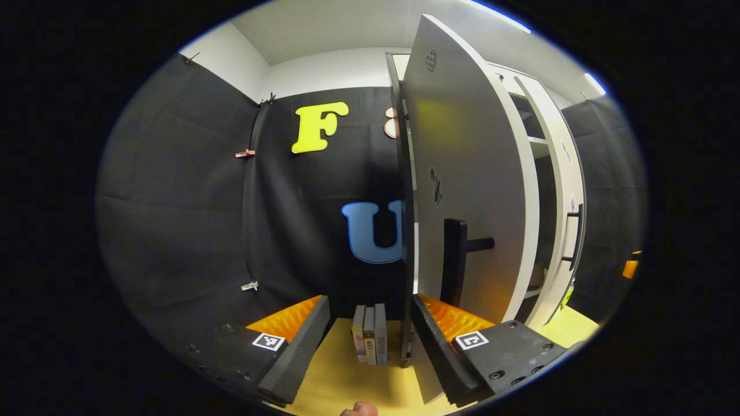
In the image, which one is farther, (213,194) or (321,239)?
(321,239)

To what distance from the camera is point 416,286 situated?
0.362m

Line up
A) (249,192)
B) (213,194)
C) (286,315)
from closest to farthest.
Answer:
(286,315) → (213,194) → (249,192)

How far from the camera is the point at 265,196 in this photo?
0.799 meters

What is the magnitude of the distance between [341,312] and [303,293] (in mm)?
232

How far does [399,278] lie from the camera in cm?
82.6

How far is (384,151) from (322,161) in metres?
0.300

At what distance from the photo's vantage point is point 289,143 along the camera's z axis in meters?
0.824

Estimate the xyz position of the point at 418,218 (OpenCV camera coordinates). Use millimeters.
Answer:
(94, 19, 349)

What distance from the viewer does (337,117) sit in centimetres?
83.8

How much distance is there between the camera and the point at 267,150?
80.2 cm

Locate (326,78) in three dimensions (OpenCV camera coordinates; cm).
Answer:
(-26.9, -91.7, 83.7)

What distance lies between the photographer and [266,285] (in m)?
0.766

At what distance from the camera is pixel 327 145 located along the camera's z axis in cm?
83.7

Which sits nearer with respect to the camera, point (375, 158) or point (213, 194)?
point (213, 194)

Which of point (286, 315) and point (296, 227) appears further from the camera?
point (296, 227)

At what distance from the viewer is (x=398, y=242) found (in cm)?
82.5

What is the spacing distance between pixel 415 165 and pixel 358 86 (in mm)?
874

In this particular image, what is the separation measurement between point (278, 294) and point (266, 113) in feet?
3.716

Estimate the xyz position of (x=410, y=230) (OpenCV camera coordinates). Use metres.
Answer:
(0.079, 0.044, 0.351)

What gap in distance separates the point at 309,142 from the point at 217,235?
65.7cm

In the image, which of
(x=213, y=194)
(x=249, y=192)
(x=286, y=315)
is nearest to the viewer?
(x=286, y=315)

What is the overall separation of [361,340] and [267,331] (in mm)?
537
